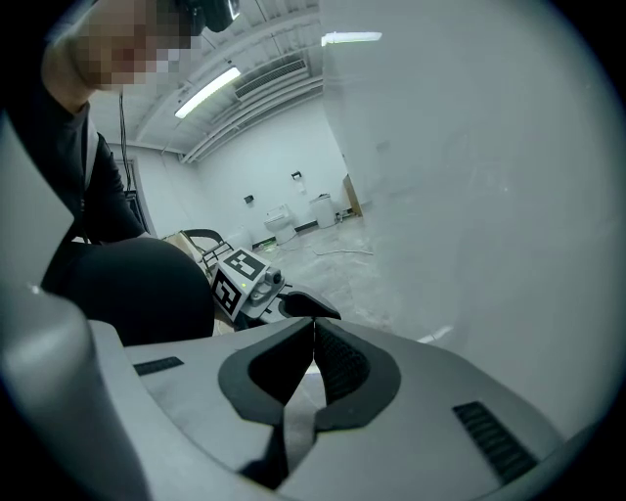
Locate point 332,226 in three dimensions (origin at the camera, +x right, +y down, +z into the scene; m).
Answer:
(0.267, -0.296, 2.252)

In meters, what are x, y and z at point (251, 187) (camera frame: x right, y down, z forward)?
(-1.381, -1.284, 2.991)

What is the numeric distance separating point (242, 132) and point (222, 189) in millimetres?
1378

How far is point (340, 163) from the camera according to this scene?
2678 mm

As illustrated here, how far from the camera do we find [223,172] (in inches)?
115.46

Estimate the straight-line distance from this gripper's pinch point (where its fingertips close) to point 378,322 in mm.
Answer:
432

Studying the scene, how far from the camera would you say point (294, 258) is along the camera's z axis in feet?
4.55

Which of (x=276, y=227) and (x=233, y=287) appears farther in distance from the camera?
(x=276, y=227)

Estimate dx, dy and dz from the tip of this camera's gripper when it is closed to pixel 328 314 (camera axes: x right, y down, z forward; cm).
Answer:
(3.0, 6.3, 12.9)

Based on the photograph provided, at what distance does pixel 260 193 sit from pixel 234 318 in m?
3.27

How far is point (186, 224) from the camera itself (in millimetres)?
2452

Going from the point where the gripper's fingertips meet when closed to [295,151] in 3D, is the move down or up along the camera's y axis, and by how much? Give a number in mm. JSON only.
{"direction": "up", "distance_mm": 1963}

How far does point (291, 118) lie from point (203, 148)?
203.2 cm

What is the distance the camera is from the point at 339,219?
2528 millimetres

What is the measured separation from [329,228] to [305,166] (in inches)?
59.26

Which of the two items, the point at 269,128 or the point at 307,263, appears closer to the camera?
the point at 307,263

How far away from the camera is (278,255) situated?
1.73 m

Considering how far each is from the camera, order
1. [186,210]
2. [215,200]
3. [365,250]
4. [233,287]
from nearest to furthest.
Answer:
[233,287] < [365,250] < [186,210] < [215,200]

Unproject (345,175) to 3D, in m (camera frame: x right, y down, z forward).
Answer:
(0.614, -1.387, 2.738)

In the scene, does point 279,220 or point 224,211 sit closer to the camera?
point 279,220

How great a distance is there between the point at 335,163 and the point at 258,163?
1.61 meters

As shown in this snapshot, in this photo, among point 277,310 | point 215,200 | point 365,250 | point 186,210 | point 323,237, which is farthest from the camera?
point 215,200

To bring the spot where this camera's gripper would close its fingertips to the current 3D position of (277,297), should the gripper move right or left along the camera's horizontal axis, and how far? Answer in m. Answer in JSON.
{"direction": "left", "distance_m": 0.051}

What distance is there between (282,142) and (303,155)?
54.4 centimetres

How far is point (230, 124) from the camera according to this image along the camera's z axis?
2.24 m

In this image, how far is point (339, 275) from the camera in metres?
0.80

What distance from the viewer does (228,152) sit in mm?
2779
